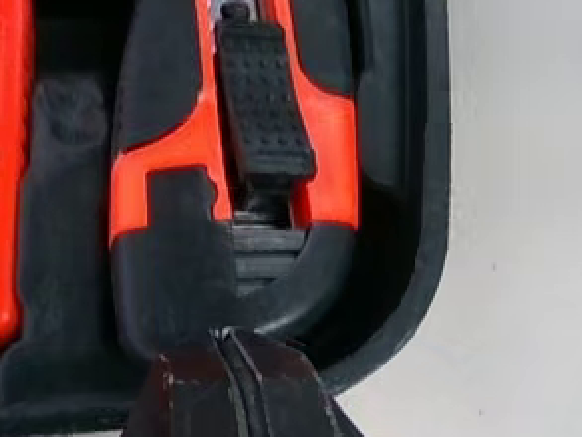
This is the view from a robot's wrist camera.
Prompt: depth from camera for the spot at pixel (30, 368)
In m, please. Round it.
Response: Roughly 0.12m from the viewpoint.

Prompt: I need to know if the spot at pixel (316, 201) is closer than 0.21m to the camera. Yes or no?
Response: Yes

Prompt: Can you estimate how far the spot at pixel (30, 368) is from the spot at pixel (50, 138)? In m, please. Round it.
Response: About 0.04m apart.

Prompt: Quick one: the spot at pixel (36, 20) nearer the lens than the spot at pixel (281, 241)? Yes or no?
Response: No

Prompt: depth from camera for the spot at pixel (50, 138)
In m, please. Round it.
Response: Approximately 0.13m.

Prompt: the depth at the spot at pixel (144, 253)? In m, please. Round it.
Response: 0.11m from the camera.

